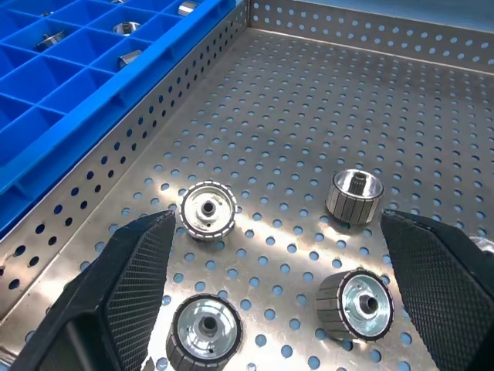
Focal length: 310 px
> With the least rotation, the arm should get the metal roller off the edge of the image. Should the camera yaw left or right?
left
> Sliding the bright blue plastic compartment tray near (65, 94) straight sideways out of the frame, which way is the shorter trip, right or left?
left
